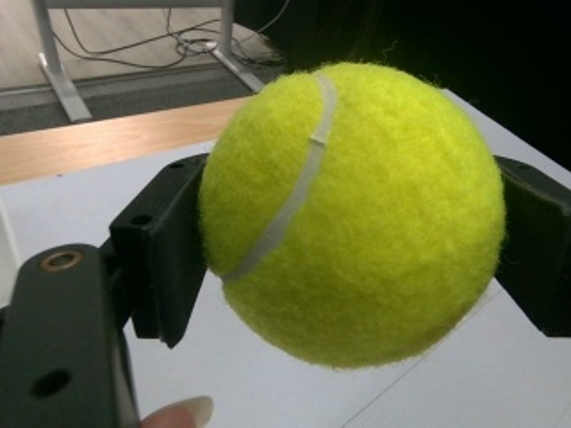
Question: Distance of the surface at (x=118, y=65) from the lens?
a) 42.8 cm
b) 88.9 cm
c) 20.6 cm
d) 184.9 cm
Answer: d

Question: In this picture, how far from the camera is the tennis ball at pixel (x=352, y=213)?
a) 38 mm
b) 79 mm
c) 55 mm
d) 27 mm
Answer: c

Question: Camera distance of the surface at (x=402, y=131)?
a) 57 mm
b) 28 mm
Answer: a

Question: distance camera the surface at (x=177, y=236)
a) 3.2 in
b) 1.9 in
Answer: a

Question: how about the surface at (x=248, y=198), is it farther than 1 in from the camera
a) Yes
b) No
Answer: a

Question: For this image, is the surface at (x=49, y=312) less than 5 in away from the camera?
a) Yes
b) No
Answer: a

